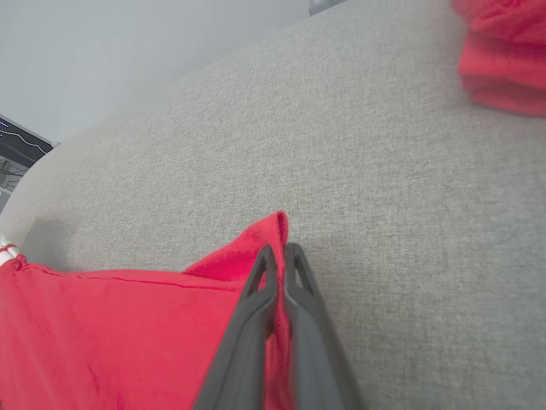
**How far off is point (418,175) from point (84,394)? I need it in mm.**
218 millimeters

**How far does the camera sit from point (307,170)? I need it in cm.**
16.6 centimeters

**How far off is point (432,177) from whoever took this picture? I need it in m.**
0.128 meters

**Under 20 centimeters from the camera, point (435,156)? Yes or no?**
yes

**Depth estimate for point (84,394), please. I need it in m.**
0.158 meters

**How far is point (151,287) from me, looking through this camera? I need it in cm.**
16.8 centimeters

